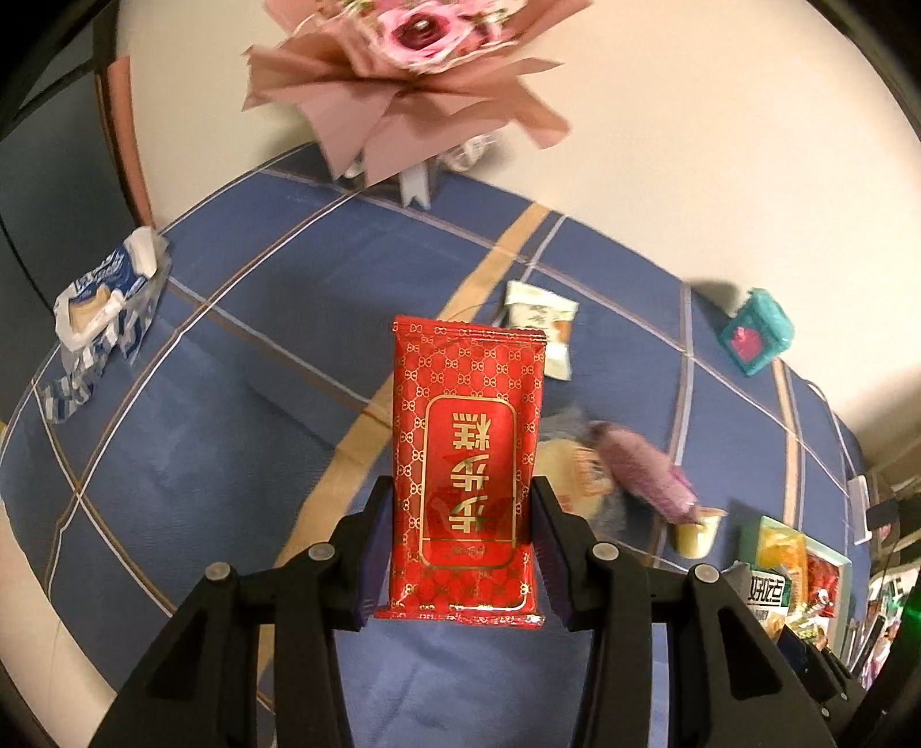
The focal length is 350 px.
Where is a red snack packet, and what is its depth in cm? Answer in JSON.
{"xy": [468, 385], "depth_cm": 12.0}
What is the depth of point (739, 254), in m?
0.332
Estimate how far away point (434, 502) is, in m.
0.110
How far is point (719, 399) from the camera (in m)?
0.304
